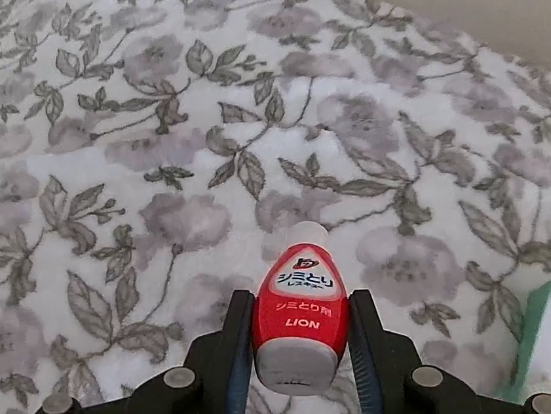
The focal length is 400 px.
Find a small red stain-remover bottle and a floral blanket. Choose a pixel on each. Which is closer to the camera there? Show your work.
Small red stain-remover bottle: pixel (299, 313), depth ≈ 10.3 cm
Floral blanket: pixel (103, 155), depth ≈ 28.5 cm
Depths: 10.3 < 28.5
Closer to the camera: small red stain-remover bottle
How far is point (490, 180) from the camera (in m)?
0.300
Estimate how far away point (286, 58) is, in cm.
36.3
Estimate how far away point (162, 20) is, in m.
0.388
